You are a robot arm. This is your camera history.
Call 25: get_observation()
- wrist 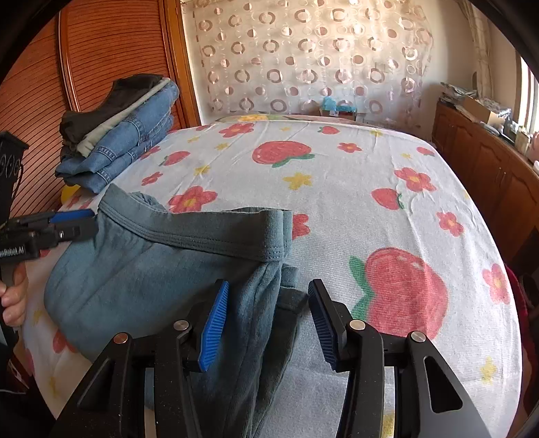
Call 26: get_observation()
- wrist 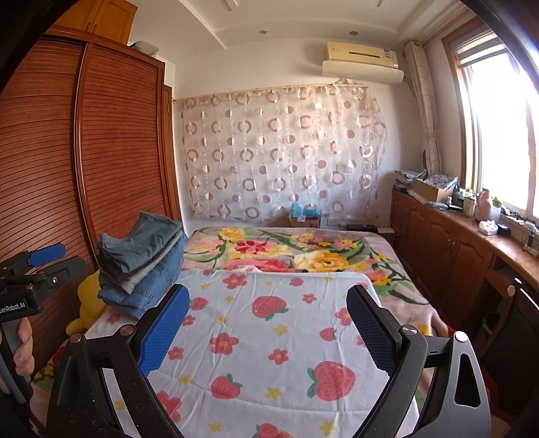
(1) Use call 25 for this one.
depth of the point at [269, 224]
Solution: 5.1in
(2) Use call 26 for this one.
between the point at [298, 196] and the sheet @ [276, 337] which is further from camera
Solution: The point at [298, 196]
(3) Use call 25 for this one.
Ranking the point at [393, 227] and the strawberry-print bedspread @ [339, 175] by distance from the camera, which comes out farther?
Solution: The strawberry-print bedspread @ [339, 175]
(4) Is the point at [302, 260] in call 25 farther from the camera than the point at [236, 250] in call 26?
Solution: No
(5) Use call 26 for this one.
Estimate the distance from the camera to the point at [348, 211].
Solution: 83.4in
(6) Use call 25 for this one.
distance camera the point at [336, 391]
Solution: 3.3in
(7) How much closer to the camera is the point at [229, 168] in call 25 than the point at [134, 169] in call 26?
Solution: 30.9in
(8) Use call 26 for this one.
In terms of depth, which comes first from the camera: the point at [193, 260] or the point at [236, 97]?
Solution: The point at [193, 260]
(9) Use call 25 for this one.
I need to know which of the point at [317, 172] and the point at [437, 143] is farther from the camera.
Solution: The point at [437, 143]
